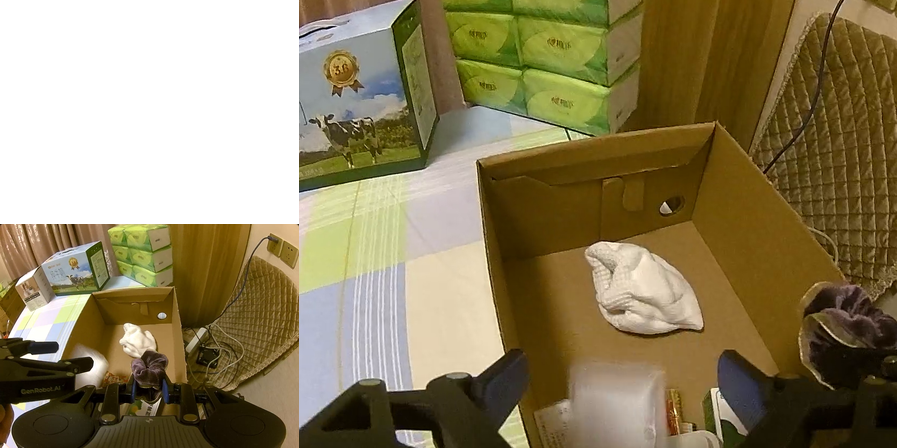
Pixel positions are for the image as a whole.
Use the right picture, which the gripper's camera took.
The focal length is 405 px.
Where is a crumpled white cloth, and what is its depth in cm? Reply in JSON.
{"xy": [644, 297], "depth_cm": 32.1}
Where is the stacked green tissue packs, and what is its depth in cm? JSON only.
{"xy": [545, 31], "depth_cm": 41.9}
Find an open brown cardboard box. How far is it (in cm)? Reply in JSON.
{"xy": [749, 197], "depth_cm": 32.4}
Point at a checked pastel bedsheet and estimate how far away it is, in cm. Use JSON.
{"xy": [340, 267], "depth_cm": 36.0}
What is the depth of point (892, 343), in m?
0.152
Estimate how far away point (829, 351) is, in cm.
17.4
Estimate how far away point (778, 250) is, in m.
0.303
